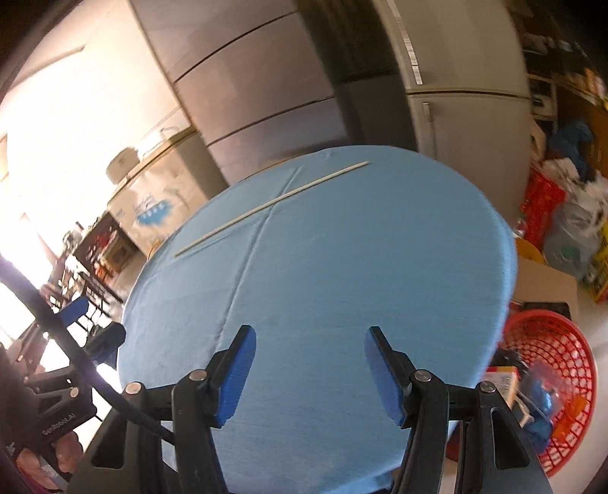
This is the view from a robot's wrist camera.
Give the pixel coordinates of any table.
342,266
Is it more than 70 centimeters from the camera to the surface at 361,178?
No.
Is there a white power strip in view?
No.
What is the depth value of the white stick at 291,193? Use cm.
52.1
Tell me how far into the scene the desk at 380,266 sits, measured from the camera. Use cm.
29.3
